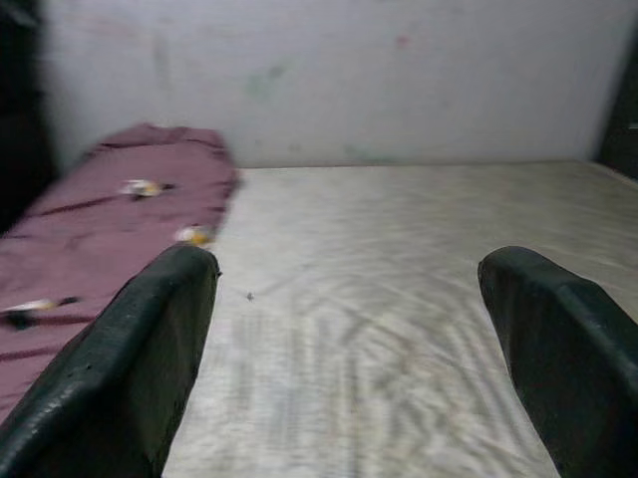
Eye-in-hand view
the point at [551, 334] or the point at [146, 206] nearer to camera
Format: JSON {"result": "point at [551, 334]"}
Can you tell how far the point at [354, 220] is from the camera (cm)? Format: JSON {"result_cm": 99.2}
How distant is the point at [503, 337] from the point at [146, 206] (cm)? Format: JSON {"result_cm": 102.1}
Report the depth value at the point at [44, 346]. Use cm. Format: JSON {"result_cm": 59.4}
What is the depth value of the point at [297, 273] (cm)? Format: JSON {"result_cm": 79.7}
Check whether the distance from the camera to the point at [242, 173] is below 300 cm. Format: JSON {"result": true}
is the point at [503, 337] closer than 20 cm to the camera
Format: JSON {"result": true}
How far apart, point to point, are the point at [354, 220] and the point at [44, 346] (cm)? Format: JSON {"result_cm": 66.0}
